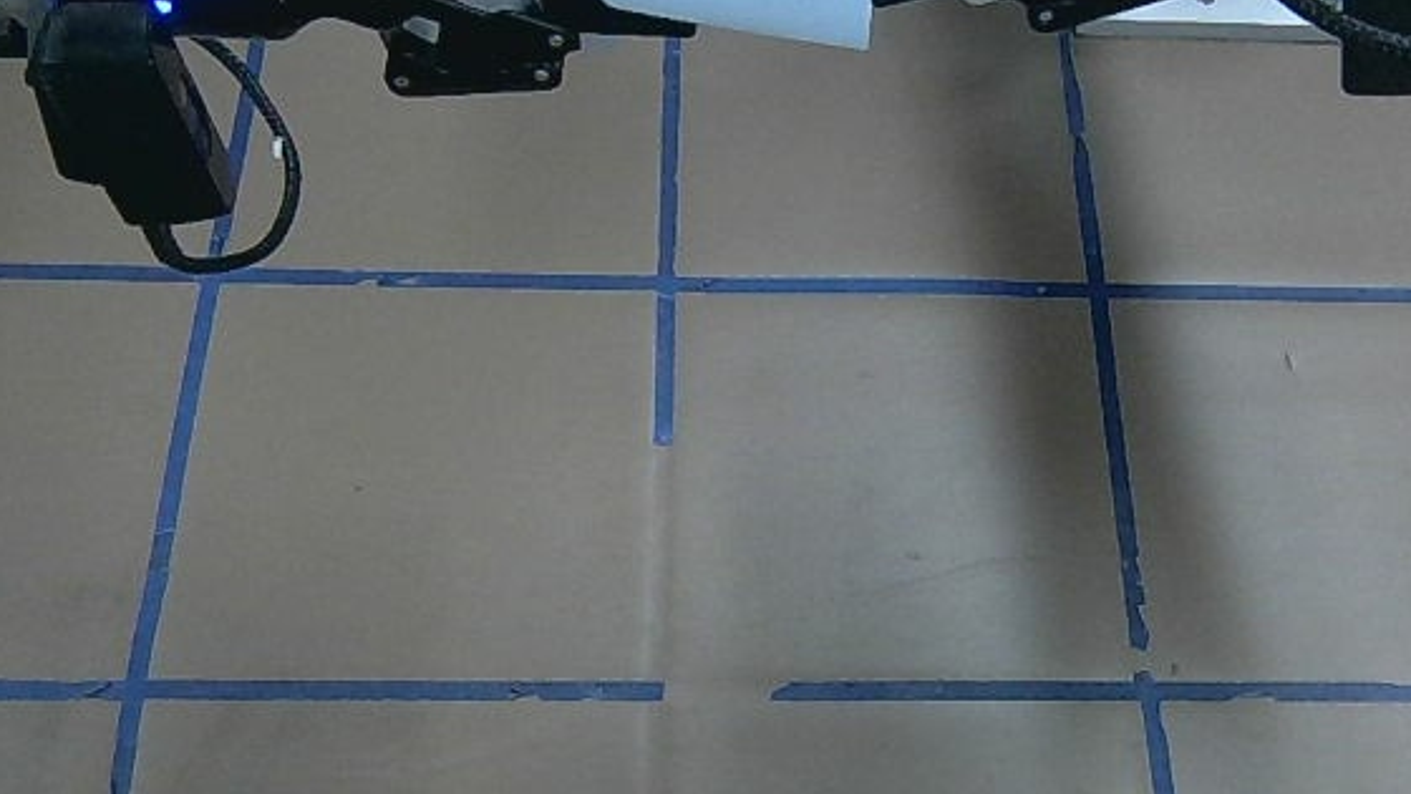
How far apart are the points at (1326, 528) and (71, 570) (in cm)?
63.6
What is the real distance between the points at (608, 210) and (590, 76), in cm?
9.7
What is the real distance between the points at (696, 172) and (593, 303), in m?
0.105
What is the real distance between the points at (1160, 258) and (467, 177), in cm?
39.6
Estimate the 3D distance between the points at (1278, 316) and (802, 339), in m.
0.267
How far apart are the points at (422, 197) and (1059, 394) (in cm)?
37.3
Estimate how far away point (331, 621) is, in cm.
86.2
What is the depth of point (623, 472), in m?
0.905
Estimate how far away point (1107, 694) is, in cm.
86.2
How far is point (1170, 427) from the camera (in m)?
0.941
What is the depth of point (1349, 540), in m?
0.909
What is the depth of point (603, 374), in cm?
94.1
